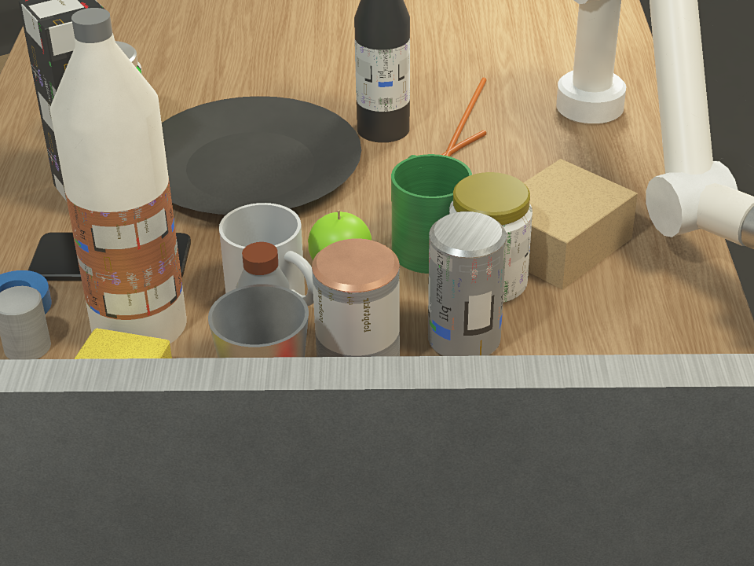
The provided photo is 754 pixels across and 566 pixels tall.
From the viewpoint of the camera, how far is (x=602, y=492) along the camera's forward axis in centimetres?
56.2

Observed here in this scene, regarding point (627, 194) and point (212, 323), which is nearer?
point (212, 323)

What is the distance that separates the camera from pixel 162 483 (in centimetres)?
56.0

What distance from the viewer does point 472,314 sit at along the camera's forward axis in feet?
3.73

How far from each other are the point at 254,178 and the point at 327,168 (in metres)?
0.08

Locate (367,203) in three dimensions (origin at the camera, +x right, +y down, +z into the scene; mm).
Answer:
(-9, -83, 1378)

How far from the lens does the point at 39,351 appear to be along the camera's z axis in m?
1.18

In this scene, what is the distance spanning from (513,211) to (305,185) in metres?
0.29

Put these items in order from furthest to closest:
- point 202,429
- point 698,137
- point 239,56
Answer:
point 239,56
point 698,137
point 202,429

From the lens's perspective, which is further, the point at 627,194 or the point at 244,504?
the point at 627,194

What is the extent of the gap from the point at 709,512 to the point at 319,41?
47.05 inches

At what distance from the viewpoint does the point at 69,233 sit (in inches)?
52.22

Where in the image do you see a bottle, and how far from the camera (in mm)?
(117, 186), 1081 mm

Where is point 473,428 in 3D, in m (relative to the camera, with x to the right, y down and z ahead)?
(0.039, 0.060, 0.540)

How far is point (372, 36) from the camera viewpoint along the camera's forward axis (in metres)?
1.40

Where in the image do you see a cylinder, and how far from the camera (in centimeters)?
(23, 324), 115.6 centimeters

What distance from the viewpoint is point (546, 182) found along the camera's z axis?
1.30 m

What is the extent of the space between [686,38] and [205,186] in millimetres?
516

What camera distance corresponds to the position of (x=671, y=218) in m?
1.24
